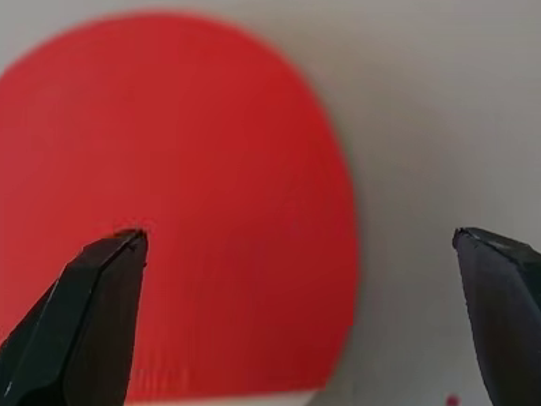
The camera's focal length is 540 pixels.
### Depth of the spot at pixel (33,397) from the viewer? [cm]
7.2

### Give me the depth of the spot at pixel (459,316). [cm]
17.2

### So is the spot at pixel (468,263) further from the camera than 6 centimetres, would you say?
Yes.

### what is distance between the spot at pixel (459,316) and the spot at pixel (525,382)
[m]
0.084

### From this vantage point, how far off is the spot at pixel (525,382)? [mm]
90

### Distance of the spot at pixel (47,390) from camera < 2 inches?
No.

